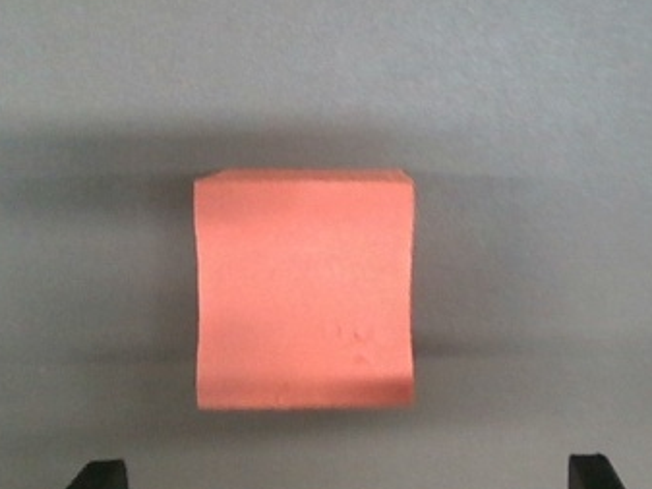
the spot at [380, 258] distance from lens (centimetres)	21.6
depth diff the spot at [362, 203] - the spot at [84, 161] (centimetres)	-4.2
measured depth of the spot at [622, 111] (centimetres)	24.6
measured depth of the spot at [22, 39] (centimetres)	25.1
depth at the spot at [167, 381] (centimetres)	26.7
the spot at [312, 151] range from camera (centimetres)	25.3
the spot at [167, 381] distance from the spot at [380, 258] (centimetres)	9.7
